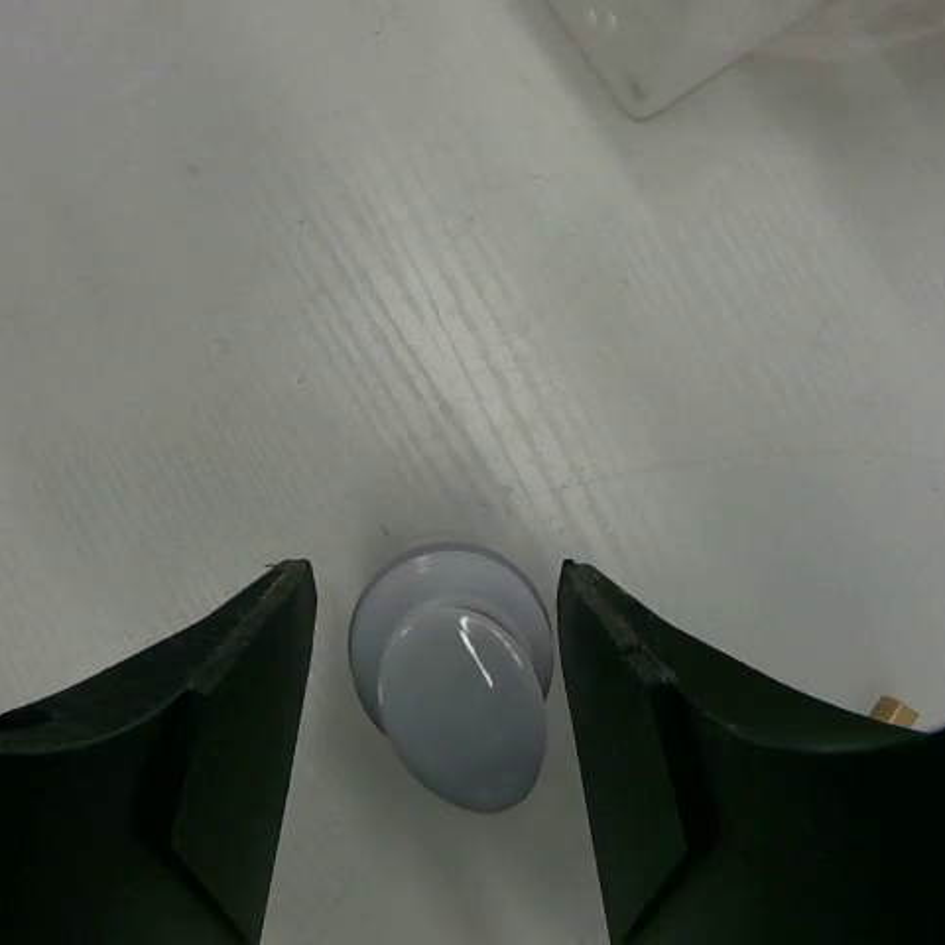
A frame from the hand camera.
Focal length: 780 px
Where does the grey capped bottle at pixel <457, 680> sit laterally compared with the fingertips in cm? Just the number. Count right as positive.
0.4
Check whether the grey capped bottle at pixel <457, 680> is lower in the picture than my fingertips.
yes
